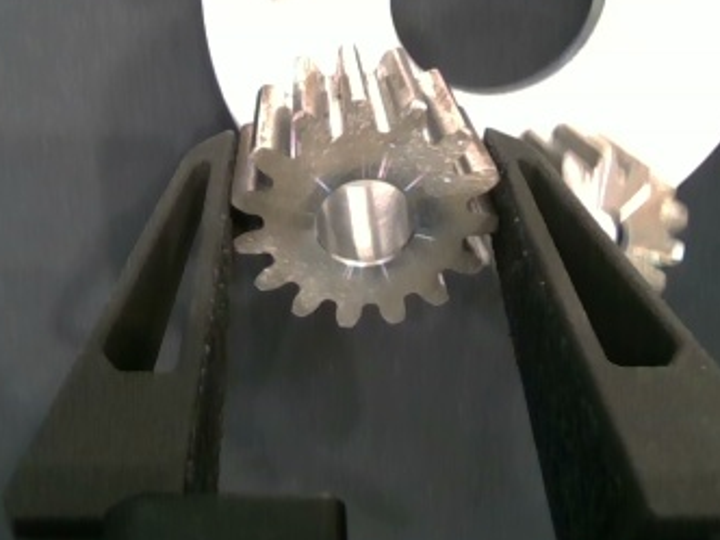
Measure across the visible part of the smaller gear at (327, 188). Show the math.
True size ≈ 3.8 cm
Edge pixels: (235, 188), (491, 188)
Apparent size = 491 - 235 = 256 px
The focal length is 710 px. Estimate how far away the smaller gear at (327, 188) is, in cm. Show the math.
Distance = focal length × true size / apparent size = 710 × 3.8 / 256 = 10.5 cm
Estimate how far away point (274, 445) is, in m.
0.216
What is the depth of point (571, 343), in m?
0.078
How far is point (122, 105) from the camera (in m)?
0.181
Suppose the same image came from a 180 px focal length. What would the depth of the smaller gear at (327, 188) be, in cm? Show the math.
Distance = focal length × true size / apparent size = 180 × 3.8 / 256 = 2.7 cm
